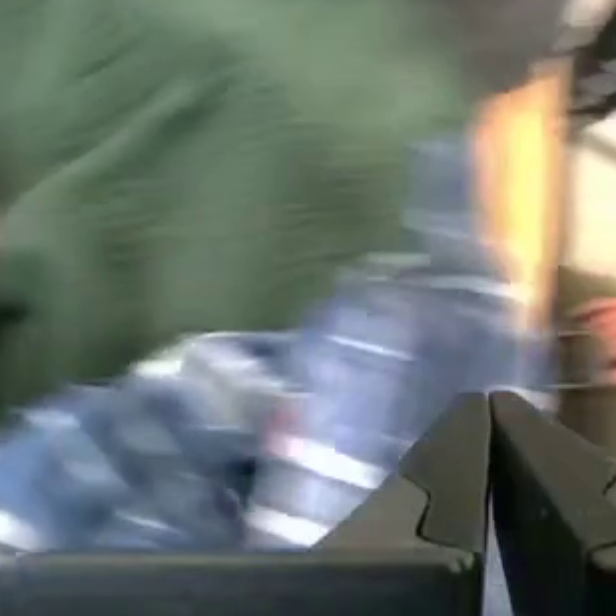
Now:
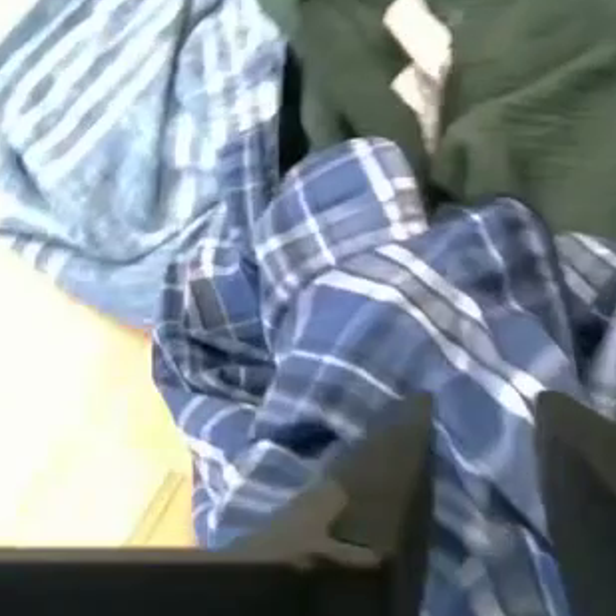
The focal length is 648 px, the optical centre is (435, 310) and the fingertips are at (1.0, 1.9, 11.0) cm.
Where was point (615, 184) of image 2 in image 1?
[232, 252]
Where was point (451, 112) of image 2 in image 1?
[4, 188]
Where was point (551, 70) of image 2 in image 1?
[123, 119]
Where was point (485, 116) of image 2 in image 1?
[53, 194]
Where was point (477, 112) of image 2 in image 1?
[41, 188]
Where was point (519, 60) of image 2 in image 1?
[78, 105]
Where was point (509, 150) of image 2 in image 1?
[92, 237]
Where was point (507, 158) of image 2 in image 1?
[91, 249]
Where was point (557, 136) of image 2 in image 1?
[147, 204]
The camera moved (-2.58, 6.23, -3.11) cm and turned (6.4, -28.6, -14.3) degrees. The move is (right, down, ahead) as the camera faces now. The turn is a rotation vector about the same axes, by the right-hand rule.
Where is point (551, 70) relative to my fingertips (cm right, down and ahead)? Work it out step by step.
In image 1: (123, 119)
Lens distortion: small
Corrected for the turn = (123, 119) rotated by (-6.4, 28.6, 14.3) degrees = (509, 184)
Parallax in y = 184 - 70 = 114 px
Pixels from centre = 184 - 310 = -126 px
Depth = (focal length * move down - pixels from centre * move ahead) / parallax = (648 * 6.23 - (-126) * (-3.11)) / 114 = (4037.04 - 391.86) / 114 = 3645.18 / 114 = 32.0 cm
Right of the camera = (x - centre x) * depth / focal length = (551 - 435) * 32.0 / 648 = 5.7 cm
Down from the camera = (y - centre y) * depth / focal length = (70 - 310) * 32.0 / 648 = -11.9 cm
Offset = (right, down, depth) - fingertips = (5.7, -11.9, 32.0) - (1.0, 1.9, 11.0) = (4.7, -13.8, 21.0) cm
Is that point where the fingertips would close? no
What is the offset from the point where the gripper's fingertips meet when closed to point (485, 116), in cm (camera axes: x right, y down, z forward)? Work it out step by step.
In image 1: (53, 194)
Lens distortion: small
Corrected for the turn = (53, 194) rotated by (-6.4, 28.6, 14.3) degrees = (438, 238)
Parallax in y = 238 - 116 = 122 px
Pixels from centre = 238 - 310 = -72 px
Depth = (focal length * move down - pixels from centre * move ahead) / parallax = (648 * 6.23 - (-72) * (-3.11)) / 122 = (4037.04 - 223.92) / 122 = 3813.12 / 122 = 31.3 cm
Right of the camera = (x - centre x) * depth / focal length = (485 - 435) * 31.3 / 648 = 2.4 cm
Down from the camera = (y - centre y) * depth / focal length = (116 - 310) * 31.3 / 648 = -9.4 cm
Offset = (right, down, depth) - fingertips = (2.4, -9.4, 31.3) - (1.0, 1.9, 11.0) = (1.4, -11.3, 20.3) cm
Is that point where the fingertips would close? no
